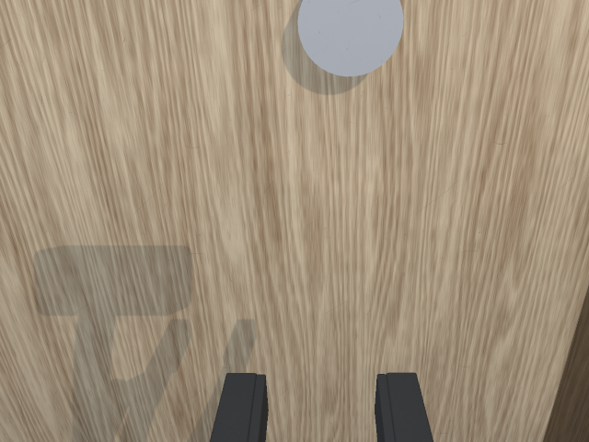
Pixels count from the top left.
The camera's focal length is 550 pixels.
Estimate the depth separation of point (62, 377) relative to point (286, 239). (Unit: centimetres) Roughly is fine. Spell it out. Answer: Nine centimetres
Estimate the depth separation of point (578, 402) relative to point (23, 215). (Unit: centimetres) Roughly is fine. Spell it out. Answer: One hundred nine centimetres
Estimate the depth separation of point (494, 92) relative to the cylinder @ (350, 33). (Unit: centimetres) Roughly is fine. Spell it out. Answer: Six centimetres
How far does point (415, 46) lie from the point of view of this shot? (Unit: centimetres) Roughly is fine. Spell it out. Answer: Thirty-five centimetres
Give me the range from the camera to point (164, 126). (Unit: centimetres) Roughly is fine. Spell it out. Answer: Thirty-nine centimetres
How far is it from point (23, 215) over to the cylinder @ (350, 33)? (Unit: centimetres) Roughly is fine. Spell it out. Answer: Twenty-nine centimetres
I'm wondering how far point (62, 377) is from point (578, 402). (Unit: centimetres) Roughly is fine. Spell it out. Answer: One hundred forty-seven centimetres
